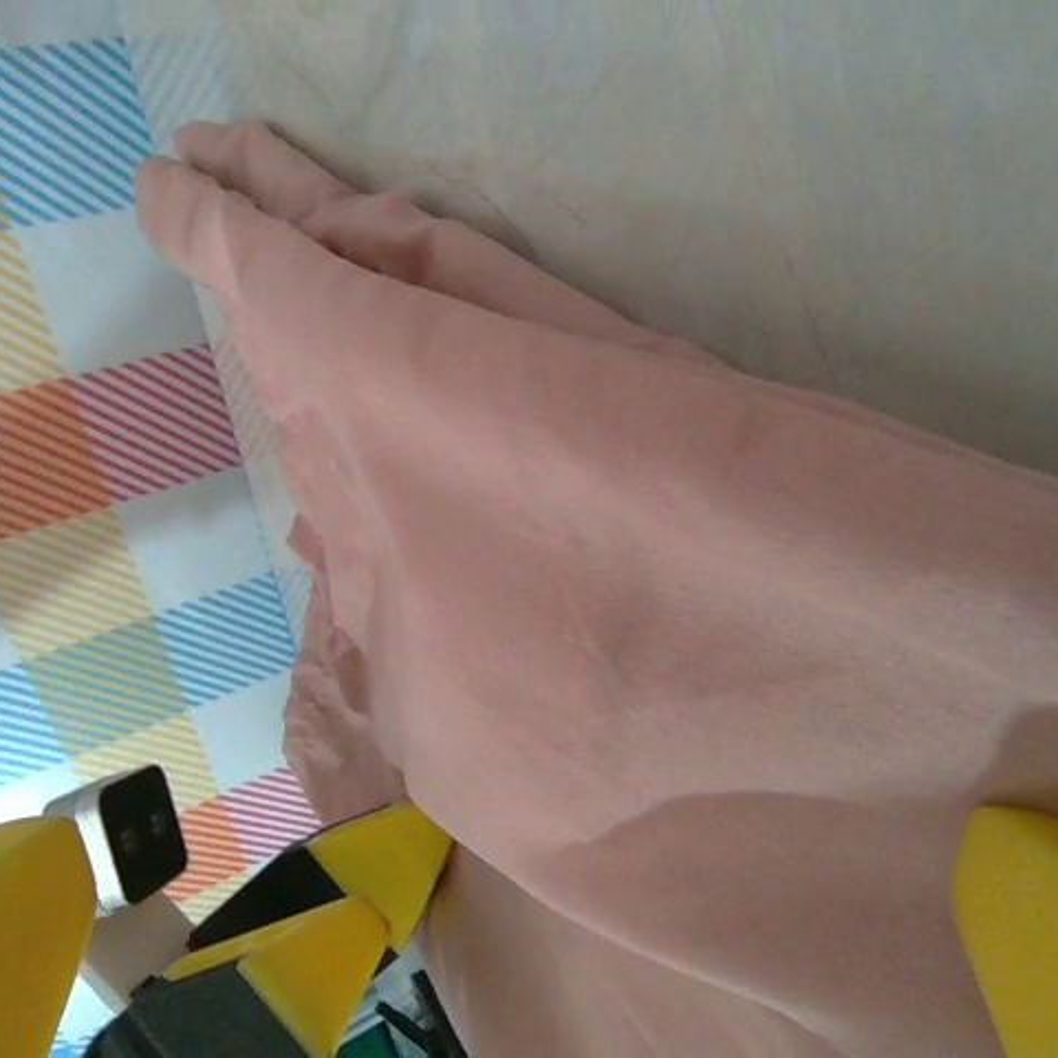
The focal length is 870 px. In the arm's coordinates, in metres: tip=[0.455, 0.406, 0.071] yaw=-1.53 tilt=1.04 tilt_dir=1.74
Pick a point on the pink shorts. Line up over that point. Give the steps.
Pink shorts: at (693, 618)
Spot straight below the gripper: (784, 720)
Error right in the image ≈ -0.017 m
Error up in the image ≈ 0.007 m
Image right, in the arm's axes = (cos(yaw), sin(yaw)) = (cos(-1.53), sin(-1.53)) = (0.041, -0.999)
Image up, in the arm's axes = (-sin(yaw), cos(yaw)) = (0.999, 0.041)
Move = error right × image right + error up × image up = -0.017 × (0.041, -0.999) + 0.007 × (0.999, 0.041) = (0.006, 0.017) m
New position = tip + move = (0.455, 0.406) + (0.006, 0.017) = (0.461, 0.423) m
Length of the move = √(0.006² + 0.017²) = 0.018 m
Lined up before moving (within 0.02 m)? 0.018 < 0.02, so yes
